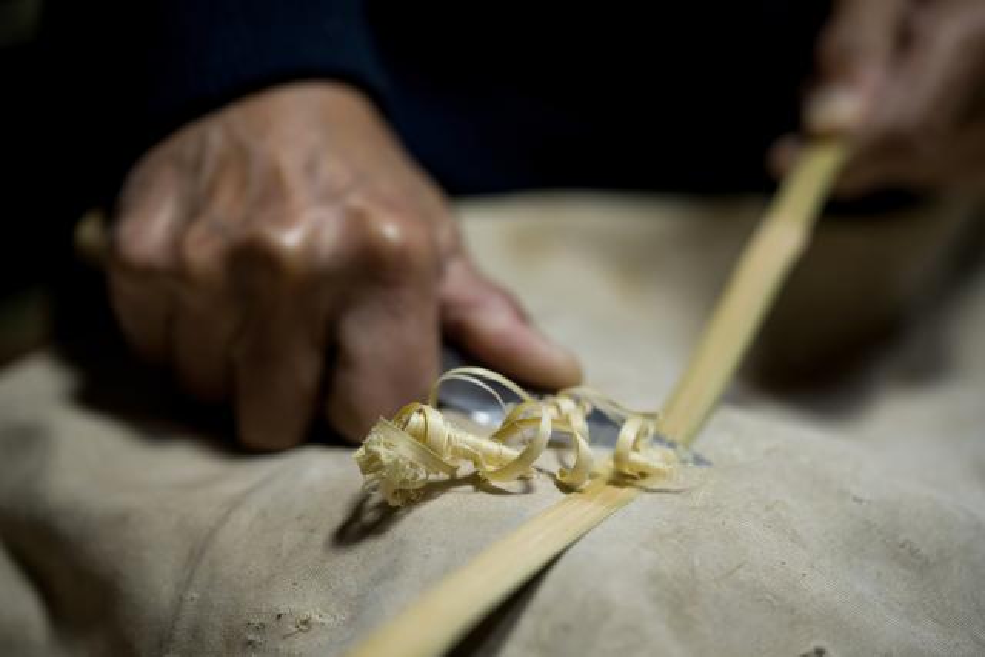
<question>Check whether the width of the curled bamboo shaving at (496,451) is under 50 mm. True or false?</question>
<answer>True</answer>
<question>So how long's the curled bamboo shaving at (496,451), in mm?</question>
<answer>73 mm</answer>
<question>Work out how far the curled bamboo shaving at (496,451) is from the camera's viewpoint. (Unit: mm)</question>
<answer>328 mm</answer>
